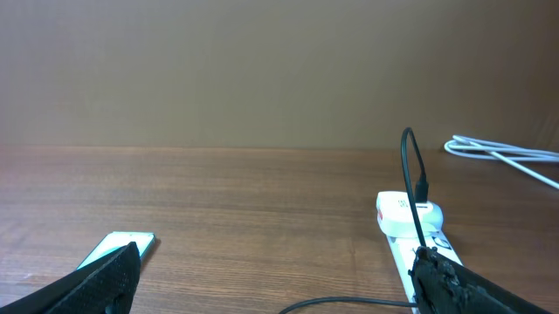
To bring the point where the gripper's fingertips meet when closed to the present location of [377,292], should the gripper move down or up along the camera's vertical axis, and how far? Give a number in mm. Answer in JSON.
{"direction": "down", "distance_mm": 111}

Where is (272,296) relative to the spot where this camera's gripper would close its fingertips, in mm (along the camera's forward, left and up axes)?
(204, 4, -113)

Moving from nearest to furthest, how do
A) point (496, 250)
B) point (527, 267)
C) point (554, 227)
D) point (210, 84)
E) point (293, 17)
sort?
point (527, 267), point (496, 250), point (554, 227), point (293, 17), point (210, 84)

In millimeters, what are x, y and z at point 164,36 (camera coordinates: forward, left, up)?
(563, 224, 240)

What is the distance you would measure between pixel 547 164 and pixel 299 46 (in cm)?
53.5

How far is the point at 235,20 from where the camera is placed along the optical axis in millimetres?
540

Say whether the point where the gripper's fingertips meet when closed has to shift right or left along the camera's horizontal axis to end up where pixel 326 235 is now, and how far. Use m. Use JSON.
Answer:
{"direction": "right", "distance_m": 0.067}

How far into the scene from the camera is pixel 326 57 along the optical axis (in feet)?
1.826

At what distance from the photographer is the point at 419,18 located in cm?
51.4

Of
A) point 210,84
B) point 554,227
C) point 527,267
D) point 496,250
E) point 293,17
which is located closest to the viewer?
point 527,267

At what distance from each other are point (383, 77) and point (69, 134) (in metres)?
0.732

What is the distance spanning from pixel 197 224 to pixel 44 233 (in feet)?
0.706

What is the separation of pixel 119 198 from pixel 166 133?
22.3cm

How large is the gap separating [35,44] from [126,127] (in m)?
0.241

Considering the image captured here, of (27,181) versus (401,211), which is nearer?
(401,211)

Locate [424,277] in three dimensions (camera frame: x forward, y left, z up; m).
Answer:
(0.088, -0.046, -0.038)

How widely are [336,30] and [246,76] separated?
197 mm

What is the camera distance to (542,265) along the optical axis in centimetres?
32.7

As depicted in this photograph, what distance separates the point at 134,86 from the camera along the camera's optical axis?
61.5 centimetres

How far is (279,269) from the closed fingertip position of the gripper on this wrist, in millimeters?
255

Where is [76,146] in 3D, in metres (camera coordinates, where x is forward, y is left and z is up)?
(0.686, 0.489, 0.022)

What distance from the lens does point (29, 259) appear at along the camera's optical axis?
0.351 meters

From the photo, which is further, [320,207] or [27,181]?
[27,181]

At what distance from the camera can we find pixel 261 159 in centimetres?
59.6

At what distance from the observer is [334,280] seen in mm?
314

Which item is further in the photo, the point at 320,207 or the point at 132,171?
the point at 132,171

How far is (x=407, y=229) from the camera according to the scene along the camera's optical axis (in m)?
0.328
